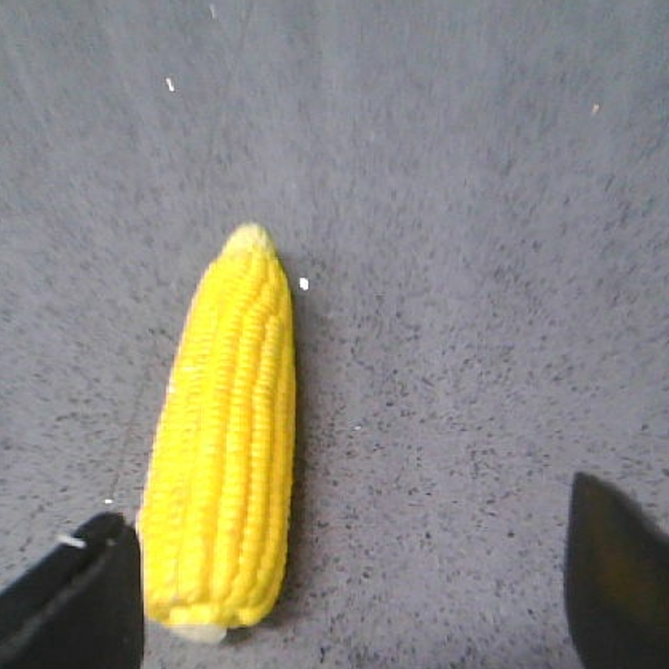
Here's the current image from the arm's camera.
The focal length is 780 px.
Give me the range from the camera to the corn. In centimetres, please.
26.1 cm
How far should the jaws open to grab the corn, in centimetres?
4.9 cm
